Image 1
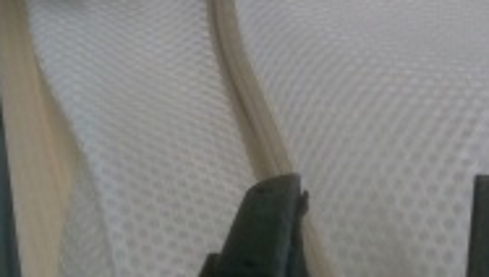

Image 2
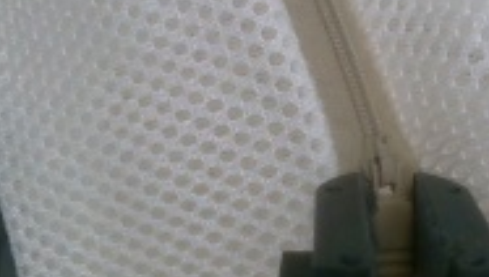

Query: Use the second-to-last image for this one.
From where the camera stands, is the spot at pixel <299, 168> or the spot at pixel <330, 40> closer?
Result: I'd say the spot at pixel <299, 168>.
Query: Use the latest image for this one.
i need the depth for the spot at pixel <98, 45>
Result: Depth: 10.8 cm.
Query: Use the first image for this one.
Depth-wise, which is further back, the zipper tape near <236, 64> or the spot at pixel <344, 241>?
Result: the zipper tape near <236, 64>
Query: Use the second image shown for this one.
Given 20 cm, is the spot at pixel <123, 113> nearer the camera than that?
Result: yes
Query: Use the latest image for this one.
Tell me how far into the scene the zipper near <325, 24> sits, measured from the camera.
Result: About 10.1 cm.
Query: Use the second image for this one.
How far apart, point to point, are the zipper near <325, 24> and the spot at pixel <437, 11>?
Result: It's about 2.0 cm.
